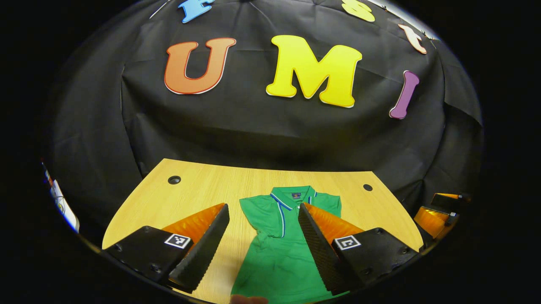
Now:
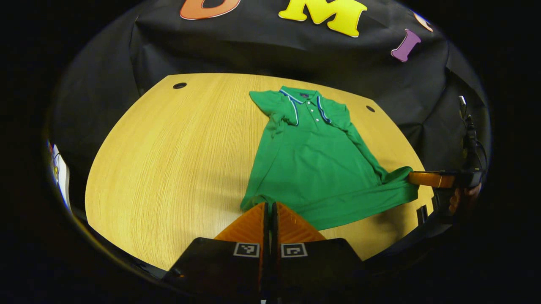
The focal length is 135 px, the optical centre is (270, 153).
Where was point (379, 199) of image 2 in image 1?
out of view
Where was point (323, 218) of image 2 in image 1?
out of view
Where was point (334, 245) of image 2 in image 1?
on the gripper
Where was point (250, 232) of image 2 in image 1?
on the gripper
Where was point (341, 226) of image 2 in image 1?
out of view
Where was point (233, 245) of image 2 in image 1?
on the gripper
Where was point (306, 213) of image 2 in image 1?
out of view
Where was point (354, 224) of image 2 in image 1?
out of view
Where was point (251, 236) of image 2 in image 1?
on the gripper
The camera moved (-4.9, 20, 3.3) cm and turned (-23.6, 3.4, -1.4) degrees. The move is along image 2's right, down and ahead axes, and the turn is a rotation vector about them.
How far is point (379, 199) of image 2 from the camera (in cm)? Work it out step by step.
Same point in image 1: out of view, so can't triangulate
Estimated depth: about 17.5 cm
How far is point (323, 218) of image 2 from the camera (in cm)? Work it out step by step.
Same point in image 1: out of view, so can't triangulate
Estimated depth: about 16.0 cm
